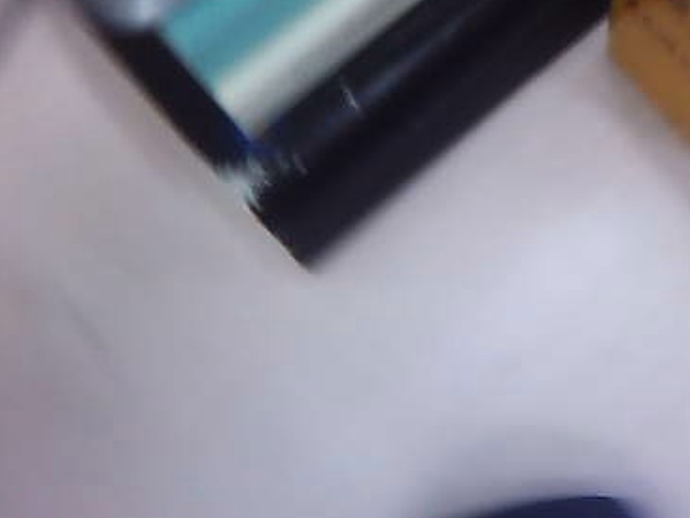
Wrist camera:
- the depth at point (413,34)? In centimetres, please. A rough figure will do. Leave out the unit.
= 33
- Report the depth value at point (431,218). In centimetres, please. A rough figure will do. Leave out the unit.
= 36
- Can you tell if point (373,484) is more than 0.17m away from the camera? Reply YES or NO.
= YES.
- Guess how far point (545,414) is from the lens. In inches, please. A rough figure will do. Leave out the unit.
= 13
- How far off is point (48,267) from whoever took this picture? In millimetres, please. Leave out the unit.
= 396
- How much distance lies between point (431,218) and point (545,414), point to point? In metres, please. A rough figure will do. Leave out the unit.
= 0.09
